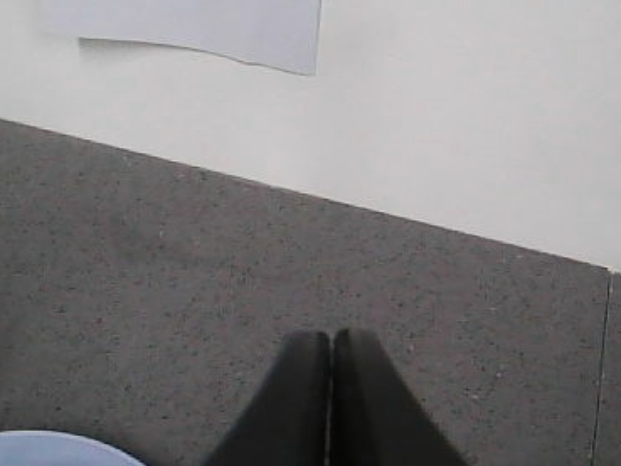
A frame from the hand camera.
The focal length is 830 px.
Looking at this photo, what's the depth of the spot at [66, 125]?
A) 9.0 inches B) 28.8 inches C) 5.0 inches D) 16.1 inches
B

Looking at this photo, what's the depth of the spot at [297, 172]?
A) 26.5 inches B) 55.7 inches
A

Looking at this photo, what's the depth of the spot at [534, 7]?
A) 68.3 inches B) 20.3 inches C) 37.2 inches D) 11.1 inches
B

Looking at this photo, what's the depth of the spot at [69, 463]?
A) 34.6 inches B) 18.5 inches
B

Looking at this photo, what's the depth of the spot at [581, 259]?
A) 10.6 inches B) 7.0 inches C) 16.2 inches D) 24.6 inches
D

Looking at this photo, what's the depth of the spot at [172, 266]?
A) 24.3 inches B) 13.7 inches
A

